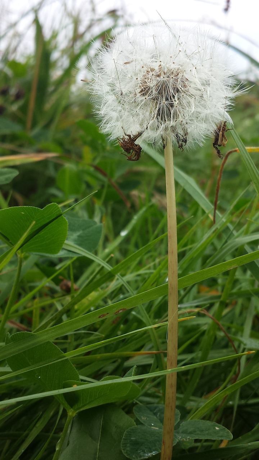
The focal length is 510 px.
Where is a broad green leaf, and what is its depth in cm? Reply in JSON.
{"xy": [43, 372], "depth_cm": 14.2}
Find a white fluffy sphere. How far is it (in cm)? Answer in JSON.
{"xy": [160, 85], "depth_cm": 14.5}
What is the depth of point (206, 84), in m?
0.149
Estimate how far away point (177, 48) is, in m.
0.148
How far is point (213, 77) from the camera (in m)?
0.149
